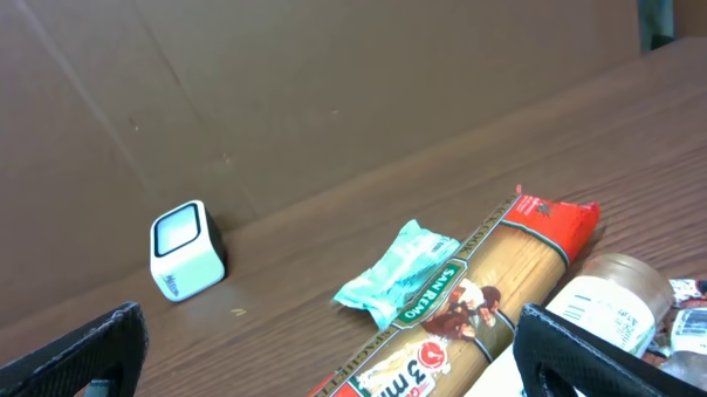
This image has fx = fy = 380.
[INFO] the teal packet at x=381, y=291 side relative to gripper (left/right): Right.
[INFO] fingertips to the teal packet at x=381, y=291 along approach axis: 20.2 cm.
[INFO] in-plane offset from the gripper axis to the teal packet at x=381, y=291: 4.6 cm to the right / 16.0 cm down.
